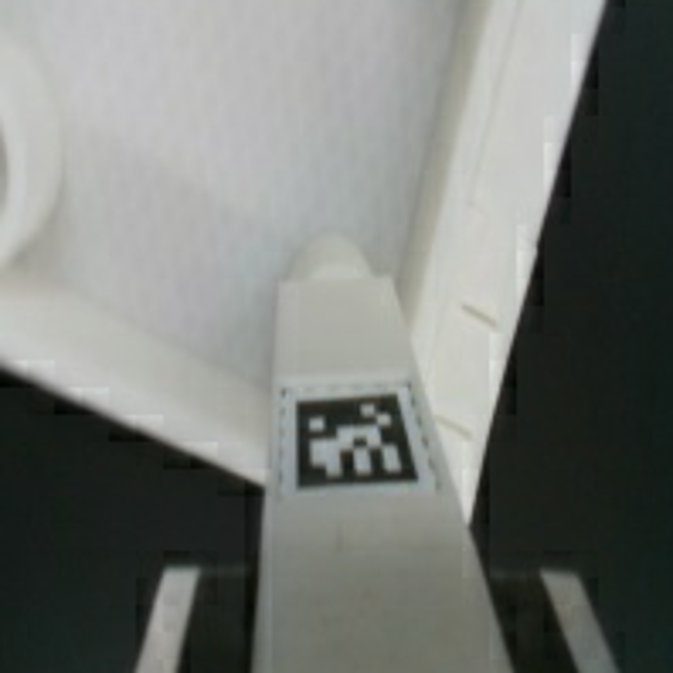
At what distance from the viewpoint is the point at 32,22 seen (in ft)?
0.508

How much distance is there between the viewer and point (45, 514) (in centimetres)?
18.3

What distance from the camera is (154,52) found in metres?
0.159

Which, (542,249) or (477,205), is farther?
(542,249)

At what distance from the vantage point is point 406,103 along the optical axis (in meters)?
0.167

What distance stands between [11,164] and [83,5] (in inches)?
1.40

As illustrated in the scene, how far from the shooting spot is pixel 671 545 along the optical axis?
0.661ft

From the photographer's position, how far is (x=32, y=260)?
0.166m

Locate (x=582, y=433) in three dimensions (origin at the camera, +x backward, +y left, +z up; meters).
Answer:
(-0.191, -0.087, -0.019)

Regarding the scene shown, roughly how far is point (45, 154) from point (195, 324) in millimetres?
50

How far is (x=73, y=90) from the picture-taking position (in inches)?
6.25

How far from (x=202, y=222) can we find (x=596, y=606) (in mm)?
164

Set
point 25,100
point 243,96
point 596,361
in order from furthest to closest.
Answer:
1. point 596,361
2. point 243,96
3. point 25,100

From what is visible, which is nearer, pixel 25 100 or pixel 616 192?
pixel 25 100

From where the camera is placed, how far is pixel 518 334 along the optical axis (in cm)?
18.3

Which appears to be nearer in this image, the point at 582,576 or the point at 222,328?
the point at 222,328

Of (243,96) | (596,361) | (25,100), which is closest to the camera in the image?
(25,100)

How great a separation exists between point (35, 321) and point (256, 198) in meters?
0.065

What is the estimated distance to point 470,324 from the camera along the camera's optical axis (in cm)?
15.1

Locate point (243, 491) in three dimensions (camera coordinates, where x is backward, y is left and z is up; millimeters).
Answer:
(-186, 32, -30)

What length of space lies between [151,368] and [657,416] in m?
0.172

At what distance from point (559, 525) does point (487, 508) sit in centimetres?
2.7

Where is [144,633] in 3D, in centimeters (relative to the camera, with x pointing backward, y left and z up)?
(-19.3, 6.9, -6.0)
